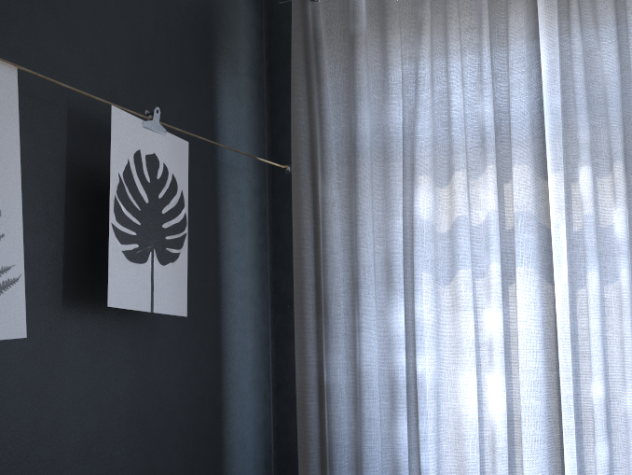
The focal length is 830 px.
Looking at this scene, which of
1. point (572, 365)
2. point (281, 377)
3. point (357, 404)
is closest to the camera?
point (572, 365)

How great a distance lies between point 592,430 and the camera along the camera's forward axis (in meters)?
2.62

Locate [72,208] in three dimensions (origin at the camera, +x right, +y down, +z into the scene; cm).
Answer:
(-68, -8, 230)

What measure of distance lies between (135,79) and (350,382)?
4.23 ft

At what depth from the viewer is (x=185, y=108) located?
114 inches

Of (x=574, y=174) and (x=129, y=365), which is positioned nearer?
(x=129, y=365)

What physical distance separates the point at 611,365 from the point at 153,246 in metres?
1.48

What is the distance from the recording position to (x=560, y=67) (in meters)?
2.81

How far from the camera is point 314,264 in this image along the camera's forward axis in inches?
123

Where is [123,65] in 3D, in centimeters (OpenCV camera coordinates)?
(-60, -53, 259)

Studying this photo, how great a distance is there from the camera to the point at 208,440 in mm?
2843

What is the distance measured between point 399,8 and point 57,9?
1.31 meters

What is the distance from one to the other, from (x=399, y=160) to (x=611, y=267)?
85cm

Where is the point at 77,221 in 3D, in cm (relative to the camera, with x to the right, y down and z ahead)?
(-67, -4, 232)

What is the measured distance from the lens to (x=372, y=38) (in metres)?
3.14

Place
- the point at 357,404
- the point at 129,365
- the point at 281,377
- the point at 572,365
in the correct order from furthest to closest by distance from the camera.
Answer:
1. the point at 281,377
2. the point at 357,404
3. the point at 572,365
4. the point at 129,365

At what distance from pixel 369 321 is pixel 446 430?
1.59 feet

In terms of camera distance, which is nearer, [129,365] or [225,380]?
[129,365]

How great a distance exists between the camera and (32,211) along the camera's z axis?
2.15 metres

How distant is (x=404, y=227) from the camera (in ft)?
9.82

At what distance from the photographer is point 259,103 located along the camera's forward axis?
11.3 feet

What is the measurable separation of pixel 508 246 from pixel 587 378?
0.50 metres

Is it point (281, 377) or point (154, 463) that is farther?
point (281, 377)
